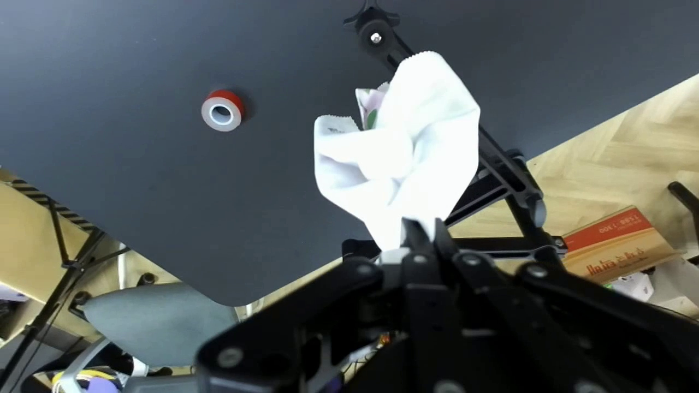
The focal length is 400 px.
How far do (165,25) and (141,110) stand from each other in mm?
129

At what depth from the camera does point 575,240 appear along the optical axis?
6.081ft

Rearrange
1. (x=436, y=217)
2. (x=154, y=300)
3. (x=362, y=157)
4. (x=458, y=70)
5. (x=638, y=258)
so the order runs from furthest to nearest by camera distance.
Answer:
1. (x=638, y=258)
2. (x=154, y=300)
3. (x=458, y=70)
4. (x=362, y=157)
5. (x=436, y=217)

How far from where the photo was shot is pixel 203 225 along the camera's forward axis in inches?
27.75

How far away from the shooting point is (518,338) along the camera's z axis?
8.6 cm

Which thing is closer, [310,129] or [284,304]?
[284,304]

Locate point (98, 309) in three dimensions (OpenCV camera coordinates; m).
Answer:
(-0.859, 0.376, 1.359)

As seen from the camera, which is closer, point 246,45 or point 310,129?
point 246,45

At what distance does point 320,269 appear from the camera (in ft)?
2.88

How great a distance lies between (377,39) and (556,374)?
0.842 ft

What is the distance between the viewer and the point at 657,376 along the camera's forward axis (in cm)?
9.3

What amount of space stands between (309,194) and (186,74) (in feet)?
0.85

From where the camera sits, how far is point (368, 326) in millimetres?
122

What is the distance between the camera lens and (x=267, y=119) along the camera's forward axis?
0.58 m

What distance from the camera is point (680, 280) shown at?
1.67 meters

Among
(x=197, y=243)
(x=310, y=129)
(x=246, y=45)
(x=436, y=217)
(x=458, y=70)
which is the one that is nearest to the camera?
(x=436, y=217)

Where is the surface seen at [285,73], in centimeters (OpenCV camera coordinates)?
(-8.8, -16.8, 53.8)

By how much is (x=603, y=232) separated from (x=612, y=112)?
1442 mm

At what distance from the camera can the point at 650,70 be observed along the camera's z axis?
564 millimetres

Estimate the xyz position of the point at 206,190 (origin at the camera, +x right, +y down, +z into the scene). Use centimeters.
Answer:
(-23.8, -1.3, 65.6)

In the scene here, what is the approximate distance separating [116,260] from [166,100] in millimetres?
1498

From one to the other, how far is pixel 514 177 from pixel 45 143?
64.1 centimetres

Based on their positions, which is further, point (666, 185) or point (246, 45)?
point (666, 185)
